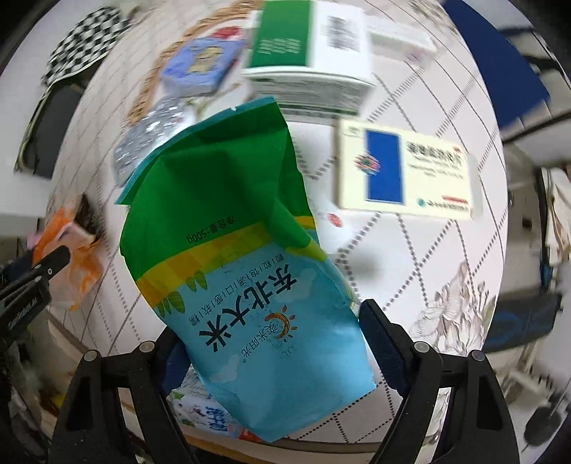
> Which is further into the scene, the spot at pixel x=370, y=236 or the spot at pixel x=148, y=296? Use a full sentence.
Of the spot at pixel x=370, y=236 and the spot at pixel x=148, y=296, the more distant from the viewpoint is the spot at pixel x=370, y=236.
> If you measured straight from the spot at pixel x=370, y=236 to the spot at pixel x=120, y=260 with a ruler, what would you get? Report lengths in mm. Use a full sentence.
The spot at pixel x=370, y=236 and the spot at pixel x=120, y=260 are 192 mm apart.
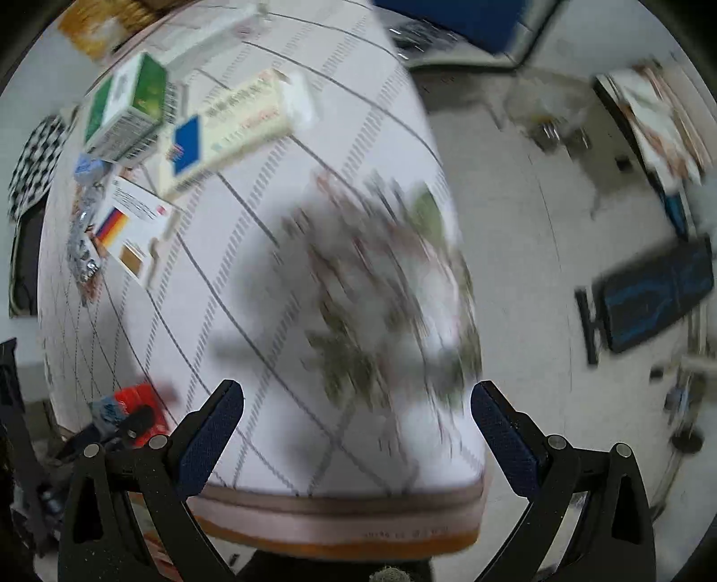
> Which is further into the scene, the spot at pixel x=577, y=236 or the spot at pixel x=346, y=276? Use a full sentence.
Of the spot at pixel x=577, y=236 and the spot at pixel x=346, y=276, the more distant from the viewpoint is the spot at pixel x=577, y=236.
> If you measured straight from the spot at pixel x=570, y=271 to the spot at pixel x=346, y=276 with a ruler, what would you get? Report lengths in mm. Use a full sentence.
The spot at pixel x=570, y=271 and the spot at pixel x=346, y=276 are 991 mm apart.
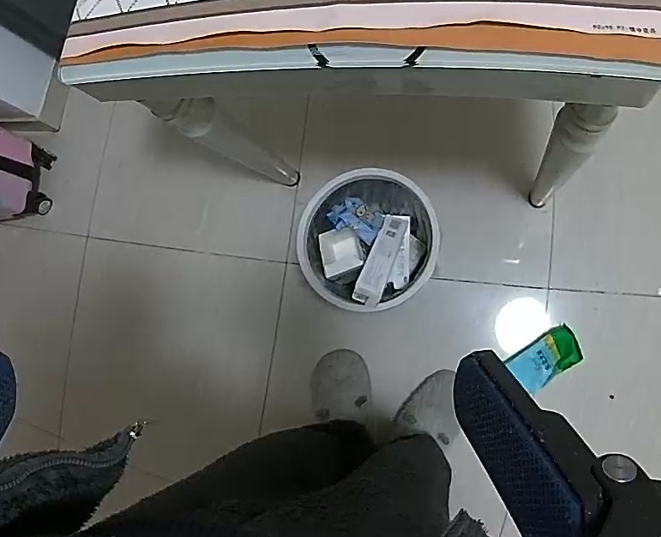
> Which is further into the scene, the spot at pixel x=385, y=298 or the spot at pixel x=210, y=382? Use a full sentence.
Of the spot at pixel x=385, y=298 and the spot at pixel x=210, y=382, the more distant from the viewpoint is the spot at pixel x=210, y=382.
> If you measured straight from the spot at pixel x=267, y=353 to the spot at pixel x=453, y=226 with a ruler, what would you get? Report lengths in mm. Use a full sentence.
The spot at pixel x=267, y=353 and the spot at pixel x=453, y=226 are 492 mm apart.
